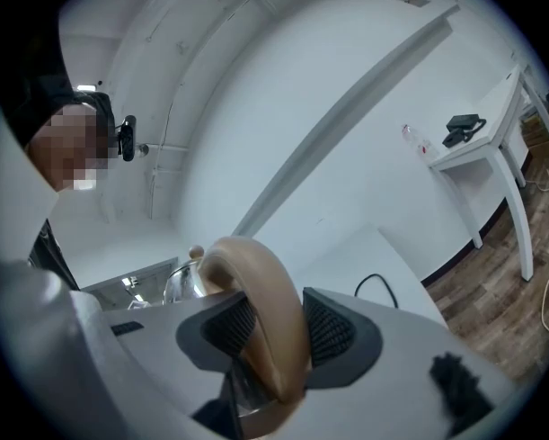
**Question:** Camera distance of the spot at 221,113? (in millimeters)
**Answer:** I'd say 1286 mm.

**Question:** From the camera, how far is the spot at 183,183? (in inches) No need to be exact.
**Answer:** Its depth is about 78 in.

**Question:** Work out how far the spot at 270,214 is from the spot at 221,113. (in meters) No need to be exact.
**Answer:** It comes to 1.31 m.

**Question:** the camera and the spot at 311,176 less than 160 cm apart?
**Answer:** Yes

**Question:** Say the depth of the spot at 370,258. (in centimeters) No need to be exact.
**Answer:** It's roughly 40 cm from the lens.

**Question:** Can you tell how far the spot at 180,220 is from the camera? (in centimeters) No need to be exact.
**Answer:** The camera is 228 cm from the spot at 180,220.

